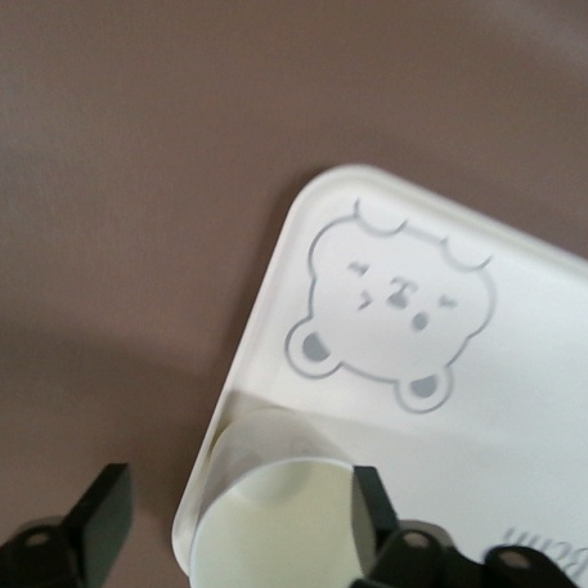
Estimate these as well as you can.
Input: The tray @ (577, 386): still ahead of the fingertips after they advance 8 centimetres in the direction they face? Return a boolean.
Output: true
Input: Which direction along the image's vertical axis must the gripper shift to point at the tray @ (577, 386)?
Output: From the wrist cam's viewpoint, getting the tool on the tray @ (577, 386) means going up.
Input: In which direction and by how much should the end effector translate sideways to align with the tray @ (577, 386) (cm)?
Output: To line the gripper up with the tray @ (577, 386), it needs to move 17.6 centimetres right.
